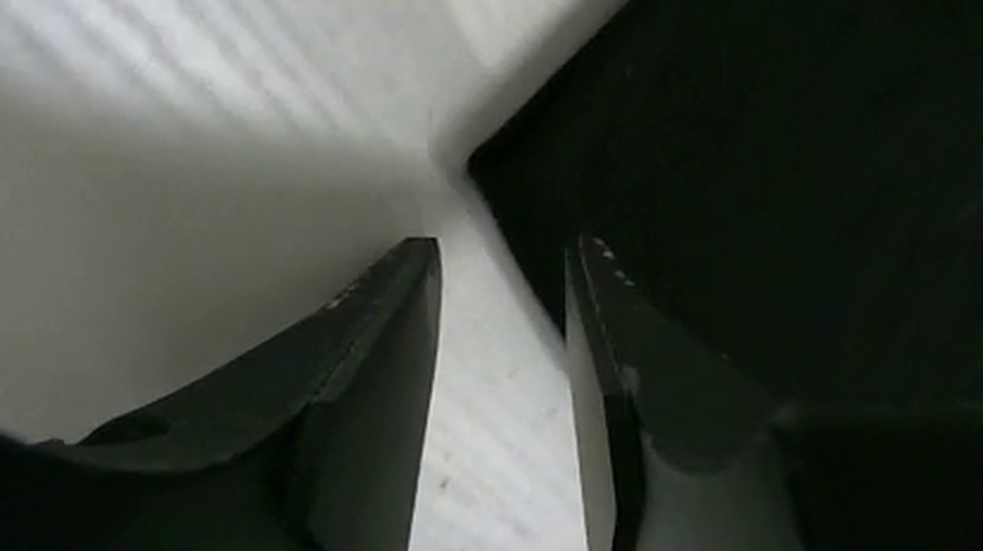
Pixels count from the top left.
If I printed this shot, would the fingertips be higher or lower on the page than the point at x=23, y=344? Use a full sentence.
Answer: The fingertips are higher in the shot.
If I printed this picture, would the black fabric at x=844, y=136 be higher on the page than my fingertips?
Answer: Yes.
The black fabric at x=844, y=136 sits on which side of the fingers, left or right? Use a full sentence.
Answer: For alignment with the black fabric at x=844, y=136, the direction of travel is right.
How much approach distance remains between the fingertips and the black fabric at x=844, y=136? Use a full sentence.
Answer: Counting only the direction the gripper points, the black fabric at x=844, y=136 is ahead of the jaw tips by 0.08 meters.
